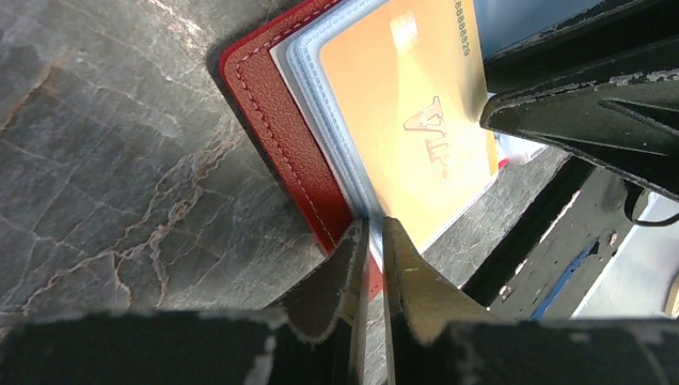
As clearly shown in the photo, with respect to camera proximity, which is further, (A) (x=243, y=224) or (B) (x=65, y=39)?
(A) (x=243, y=224)

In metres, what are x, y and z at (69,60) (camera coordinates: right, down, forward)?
(-0.050, -0.025, 0.090)

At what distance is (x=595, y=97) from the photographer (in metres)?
0.13

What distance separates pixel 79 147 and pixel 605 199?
0.30m

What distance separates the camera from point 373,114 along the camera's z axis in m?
0.13

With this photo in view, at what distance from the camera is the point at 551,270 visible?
277mm

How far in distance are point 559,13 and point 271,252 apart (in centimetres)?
13.9

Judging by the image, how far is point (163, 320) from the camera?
3.5 centimetres

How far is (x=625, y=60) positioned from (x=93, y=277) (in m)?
0.14

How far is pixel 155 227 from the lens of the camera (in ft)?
0.37

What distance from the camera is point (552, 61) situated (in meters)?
0.14

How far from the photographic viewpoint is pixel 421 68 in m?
0.13

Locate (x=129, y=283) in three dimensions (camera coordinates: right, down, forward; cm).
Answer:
(-4.9, 2.1, 11.4)

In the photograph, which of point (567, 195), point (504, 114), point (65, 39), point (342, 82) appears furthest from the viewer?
point (567, 195)

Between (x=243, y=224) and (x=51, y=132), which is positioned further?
(x=243, y=224)

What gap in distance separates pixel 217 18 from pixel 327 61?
0.03 metres

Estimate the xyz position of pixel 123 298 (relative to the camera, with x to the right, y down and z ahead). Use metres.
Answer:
(-0.051, 0.025, 0.115)

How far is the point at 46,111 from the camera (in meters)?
0.09

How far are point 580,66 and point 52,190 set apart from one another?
135 mm

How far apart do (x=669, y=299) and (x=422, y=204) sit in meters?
0.59

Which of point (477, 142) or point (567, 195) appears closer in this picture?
point (477, 142)

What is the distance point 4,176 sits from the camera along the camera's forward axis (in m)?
0.09

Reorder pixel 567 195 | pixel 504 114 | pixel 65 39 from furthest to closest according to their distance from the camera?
pixel 567 195, pixel 504 114, pixel 65 39
